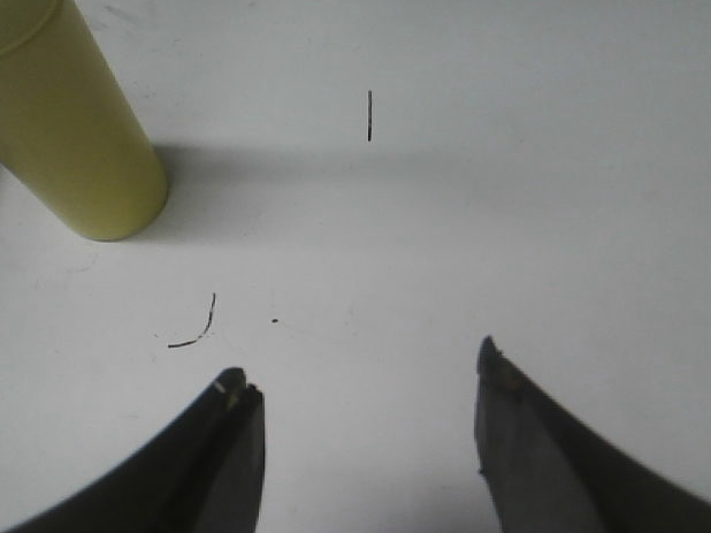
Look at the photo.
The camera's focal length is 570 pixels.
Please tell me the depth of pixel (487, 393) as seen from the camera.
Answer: From the viewpoint of this photo, pixel (487, 393) is 107 millimetres away.
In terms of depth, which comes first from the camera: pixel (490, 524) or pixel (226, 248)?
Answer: Looking at pixel (490, 524) and pixel (226, 248), the camera sits closer to pixel (490, 524).
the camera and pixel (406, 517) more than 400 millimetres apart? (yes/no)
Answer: No.
